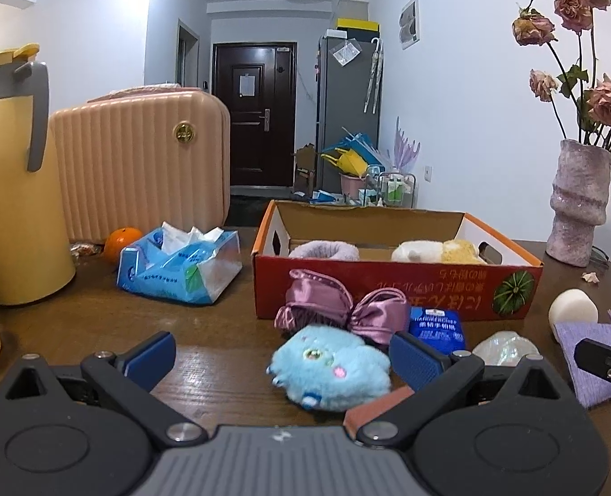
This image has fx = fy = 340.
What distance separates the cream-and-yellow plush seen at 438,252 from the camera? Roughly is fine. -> About 40 centimetres.
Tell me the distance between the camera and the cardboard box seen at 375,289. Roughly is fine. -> About 31 centimetres.
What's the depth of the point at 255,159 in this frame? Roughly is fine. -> About 456 centimetres.
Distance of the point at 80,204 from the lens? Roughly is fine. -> About 43 centimetres.
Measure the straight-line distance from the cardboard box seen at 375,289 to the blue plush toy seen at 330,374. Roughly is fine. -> About 12 centimetres.
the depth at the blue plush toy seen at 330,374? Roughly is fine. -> About 21 centimetres.
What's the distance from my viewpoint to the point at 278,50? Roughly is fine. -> About 400 centimetres.
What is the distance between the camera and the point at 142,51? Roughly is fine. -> About 209 centimetres.
